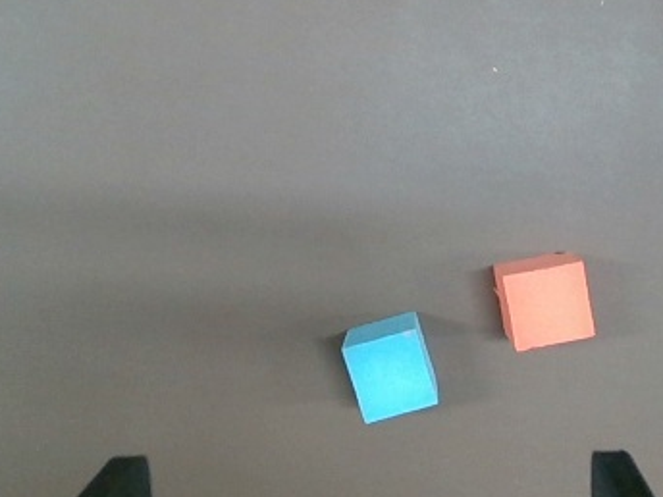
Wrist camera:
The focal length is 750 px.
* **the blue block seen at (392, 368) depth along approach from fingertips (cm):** 39
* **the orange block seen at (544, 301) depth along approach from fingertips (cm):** 39
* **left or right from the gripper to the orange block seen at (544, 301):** right
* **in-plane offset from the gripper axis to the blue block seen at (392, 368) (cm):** left 1, then down 12
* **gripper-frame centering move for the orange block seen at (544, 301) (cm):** right 11, then down 7
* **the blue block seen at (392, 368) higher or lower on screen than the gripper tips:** higher
